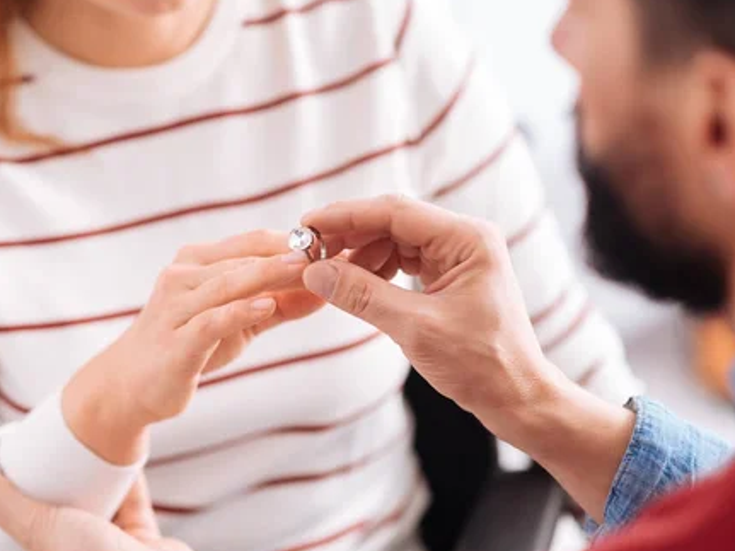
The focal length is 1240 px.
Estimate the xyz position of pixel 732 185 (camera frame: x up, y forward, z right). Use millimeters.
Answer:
(40, 561, 163)

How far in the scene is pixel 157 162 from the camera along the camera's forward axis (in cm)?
105

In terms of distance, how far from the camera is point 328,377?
105 centimetres

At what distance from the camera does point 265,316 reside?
823mm

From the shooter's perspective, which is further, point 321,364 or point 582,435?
point 321,364

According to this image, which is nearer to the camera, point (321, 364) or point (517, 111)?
point (321, 364)

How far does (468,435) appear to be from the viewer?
1.16 metres

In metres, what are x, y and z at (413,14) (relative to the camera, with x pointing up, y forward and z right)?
(0.24, 1.13, 0.04)

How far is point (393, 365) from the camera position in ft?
3.60

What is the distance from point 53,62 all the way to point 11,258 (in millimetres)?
174

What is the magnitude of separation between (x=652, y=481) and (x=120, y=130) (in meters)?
0.52

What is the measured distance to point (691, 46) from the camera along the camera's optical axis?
56 cm

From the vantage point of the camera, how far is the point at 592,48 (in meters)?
0.61

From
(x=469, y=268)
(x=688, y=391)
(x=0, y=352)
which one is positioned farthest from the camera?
(x=688, y=391)

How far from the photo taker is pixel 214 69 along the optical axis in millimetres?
1083

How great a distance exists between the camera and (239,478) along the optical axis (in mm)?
1048

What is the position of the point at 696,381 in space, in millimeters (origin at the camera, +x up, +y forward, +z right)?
(-185, 2188, 575)

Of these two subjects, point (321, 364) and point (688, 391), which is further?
point (688, 391)

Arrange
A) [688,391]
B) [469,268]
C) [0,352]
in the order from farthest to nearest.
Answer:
1. [688,391]
2. [0,352]
3. [469,268]

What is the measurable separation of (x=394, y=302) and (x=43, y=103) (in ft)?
1.34

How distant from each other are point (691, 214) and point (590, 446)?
305 millimetres

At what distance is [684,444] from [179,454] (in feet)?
1.37

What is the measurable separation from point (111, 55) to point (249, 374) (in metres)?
0.30
